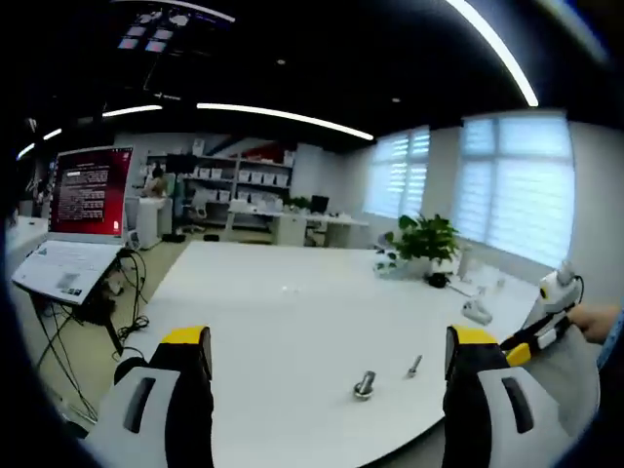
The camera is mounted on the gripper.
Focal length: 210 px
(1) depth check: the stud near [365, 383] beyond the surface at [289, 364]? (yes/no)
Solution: no
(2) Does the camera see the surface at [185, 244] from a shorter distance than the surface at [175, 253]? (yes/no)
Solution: no
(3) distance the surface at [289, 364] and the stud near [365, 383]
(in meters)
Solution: 0.16 m
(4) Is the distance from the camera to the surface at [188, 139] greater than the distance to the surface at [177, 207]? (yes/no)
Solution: yes
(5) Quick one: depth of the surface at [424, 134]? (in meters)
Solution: 3.18 m
